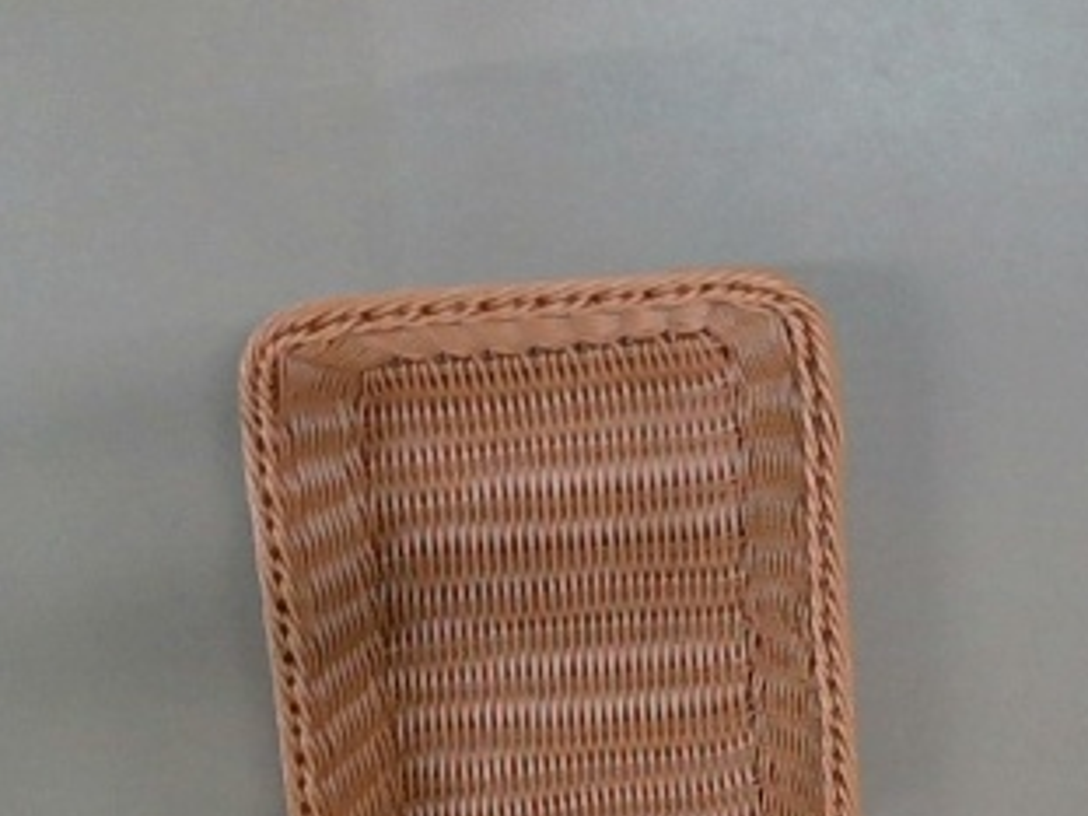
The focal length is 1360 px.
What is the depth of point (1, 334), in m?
0.608
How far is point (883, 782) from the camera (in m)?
0.640
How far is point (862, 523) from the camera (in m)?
0.621
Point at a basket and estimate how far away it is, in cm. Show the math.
Pixel: (550, 506)
Opposite edges: (279, 687), (848, 646)
Size in pixels = sqrt((848 - 279)^2 + (687 - 646)^2) = 570 px
True size ≈ 24.1 cm
Distance from the camera = focal length * true size / size in pixels = 1360 * 24.1 / 570 = 57.5 cm
